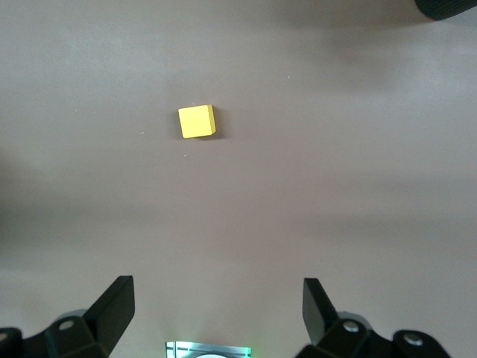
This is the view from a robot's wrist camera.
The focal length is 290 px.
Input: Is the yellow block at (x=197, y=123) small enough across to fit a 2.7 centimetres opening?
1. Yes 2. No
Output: 2.
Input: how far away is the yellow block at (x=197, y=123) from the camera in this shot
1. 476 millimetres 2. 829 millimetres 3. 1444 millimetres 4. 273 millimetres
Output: 1.
